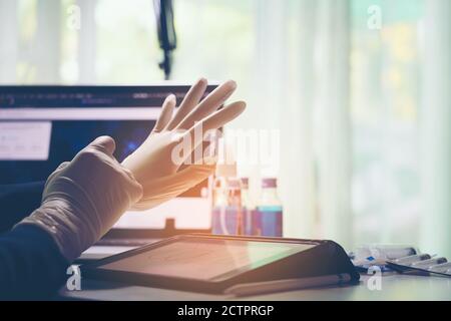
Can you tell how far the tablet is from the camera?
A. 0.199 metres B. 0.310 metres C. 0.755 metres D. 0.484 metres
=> C.
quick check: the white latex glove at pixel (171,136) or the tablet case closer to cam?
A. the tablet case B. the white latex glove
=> A.
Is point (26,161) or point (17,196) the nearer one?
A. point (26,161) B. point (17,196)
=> B.
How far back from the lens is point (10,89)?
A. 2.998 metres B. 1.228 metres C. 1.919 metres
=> B.
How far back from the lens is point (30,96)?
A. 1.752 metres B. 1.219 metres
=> B.
